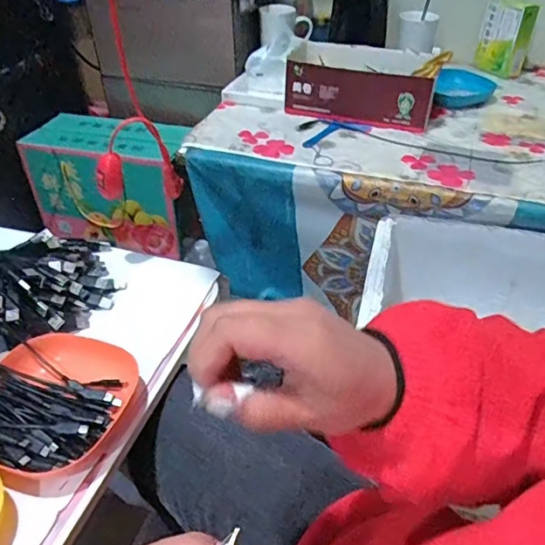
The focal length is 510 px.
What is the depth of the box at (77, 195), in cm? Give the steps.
Edges: (20, 161), (163, 161)
Actual size ≈ 30.5 cm
Apparent size = 163 - 20 = 143 px
Depth = focal length * actual size / apparent size = 510 * 30.5 / 143 = 108.8 cm
